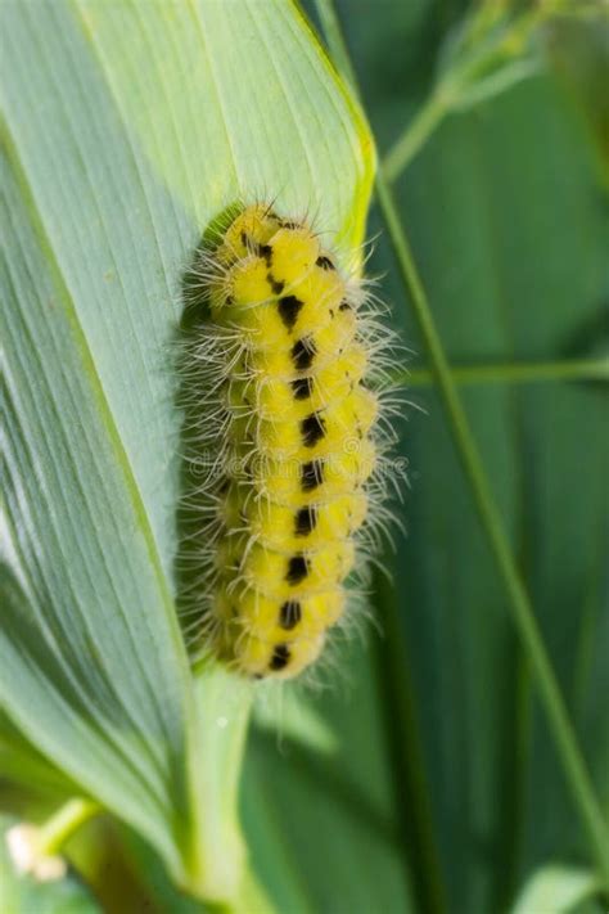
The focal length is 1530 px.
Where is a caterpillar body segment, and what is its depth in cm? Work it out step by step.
Position in the image: (282, 444)
Edge pixels: (274, 675), (285, 220)
Size in pixels = √((285 − 274)² + (675 − 220)²) = 455 px
Actual size ≈ 2.0 cm
Depth = focal length × actual size / size in pixels = 1530 × 2.0 / 455 = 6.7 cm
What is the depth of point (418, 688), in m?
0.10
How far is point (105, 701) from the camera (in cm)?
7.2
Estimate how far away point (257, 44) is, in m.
0.06
